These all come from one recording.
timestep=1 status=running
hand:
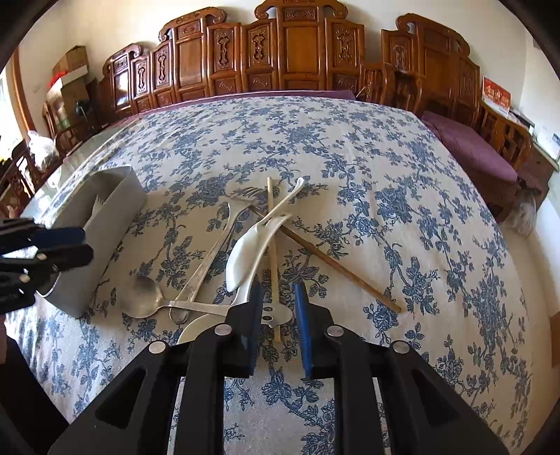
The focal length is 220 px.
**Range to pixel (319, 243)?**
Its depth is about 20.1 cm.

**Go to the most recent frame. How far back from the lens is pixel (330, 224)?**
It's about 21.5 cm away.

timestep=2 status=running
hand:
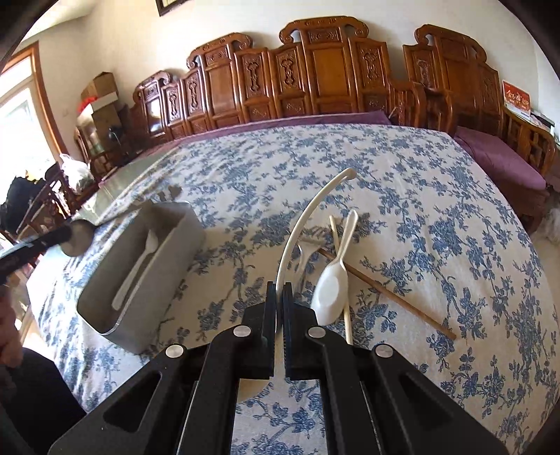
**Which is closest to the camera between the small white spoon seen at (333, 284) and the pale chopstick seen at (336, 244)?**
Should be the small white spoon.

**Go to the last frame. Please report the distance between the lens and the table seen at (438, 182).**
Depth: 29.2 cm.

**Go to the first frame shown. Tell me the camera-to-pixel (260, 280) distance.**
That's 18.0 cm.

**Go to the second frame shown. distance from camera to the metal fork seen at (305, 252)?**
Its depth is about 23.8 cm.

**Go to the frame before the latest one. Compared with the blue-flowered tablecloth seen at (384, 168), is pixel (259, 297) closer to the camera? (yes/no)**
yes

